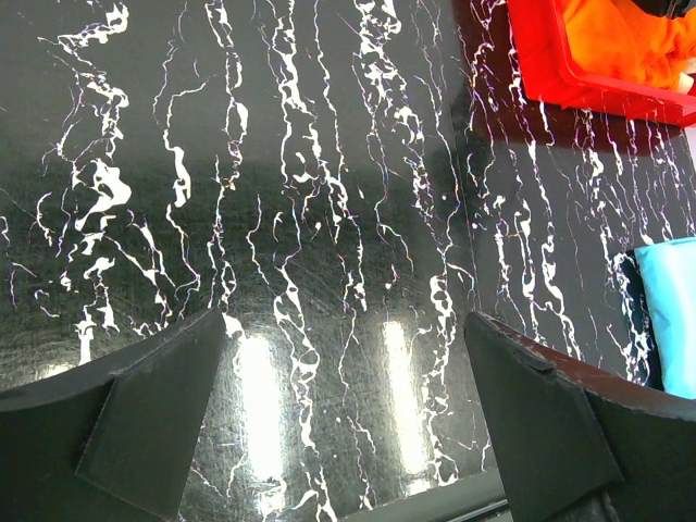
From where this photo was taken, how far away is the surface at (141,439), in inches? 3.6 in
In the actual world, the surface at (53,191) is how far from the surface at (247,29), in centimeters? 23.1 cm
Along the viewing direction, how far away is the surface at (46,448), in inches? 2.5 in
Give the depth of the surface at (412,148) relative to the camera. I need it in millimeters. 463 mm
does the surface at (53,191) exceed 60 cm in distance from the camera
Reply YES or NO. NO
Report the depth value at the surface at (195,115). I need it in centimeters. 36.9 cm
